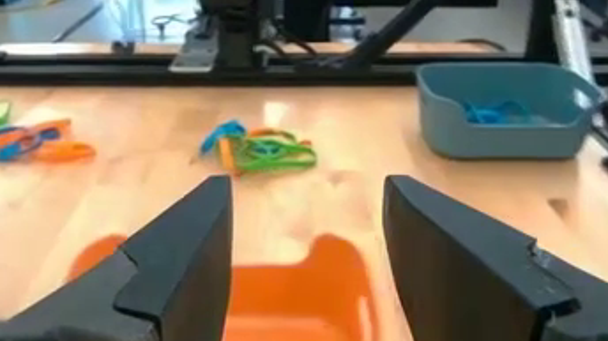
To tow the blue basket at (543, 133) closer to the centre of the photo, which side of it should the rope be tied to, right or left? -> left
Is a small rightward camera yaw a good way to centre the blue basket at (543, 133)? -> yes
